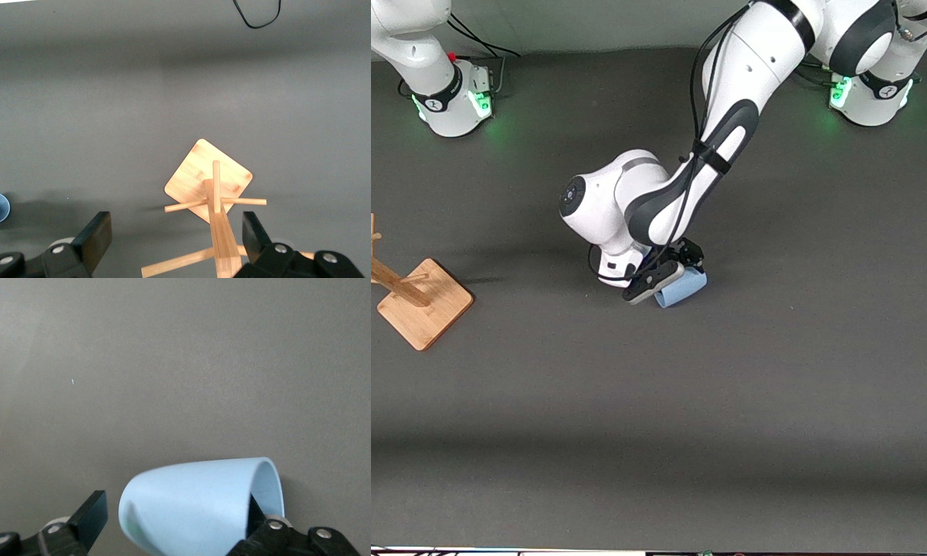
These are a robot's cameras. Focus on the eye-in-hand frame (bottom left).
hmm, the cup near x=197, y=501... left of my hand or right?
Right for the cup near x=197, y=501.
